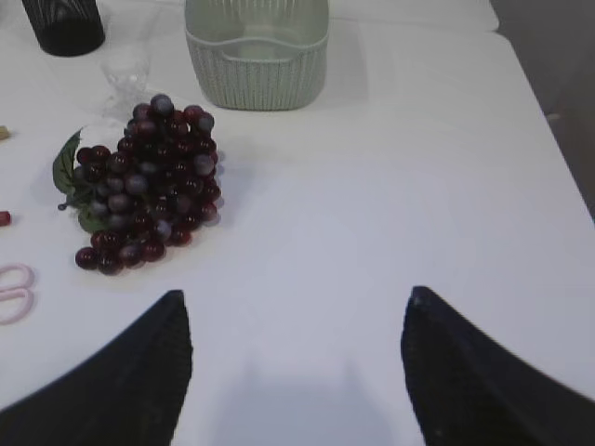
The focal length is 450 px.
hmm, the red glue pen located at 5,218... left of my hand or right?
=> left
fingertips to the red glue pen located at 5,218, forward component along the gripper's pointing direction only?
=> 26.6 cm
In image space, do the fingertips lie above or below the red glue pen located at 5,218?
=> below
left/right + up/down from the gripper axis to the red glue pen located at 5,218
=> 24.7 cm to the left, 10.3 cm down
